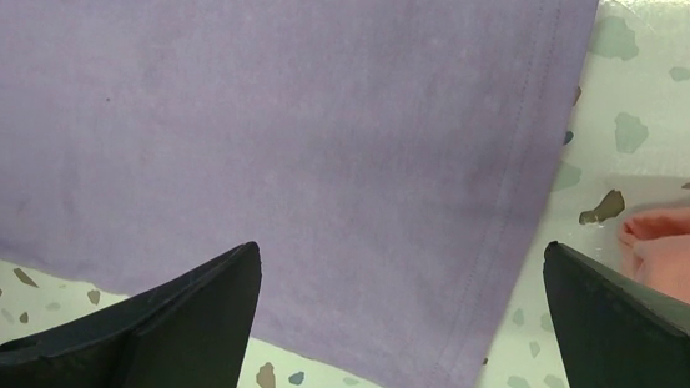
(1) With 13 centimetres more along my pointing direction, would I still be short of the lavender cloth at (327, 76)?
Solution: no
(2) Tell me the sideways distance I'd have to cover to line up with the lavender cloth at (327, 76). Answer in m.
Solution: left by 0.032
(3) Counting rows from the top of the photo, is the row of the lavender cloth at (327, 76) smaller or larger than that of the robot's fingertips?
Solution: smaller
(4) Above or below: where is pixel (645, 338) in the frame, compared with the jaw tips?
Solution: below
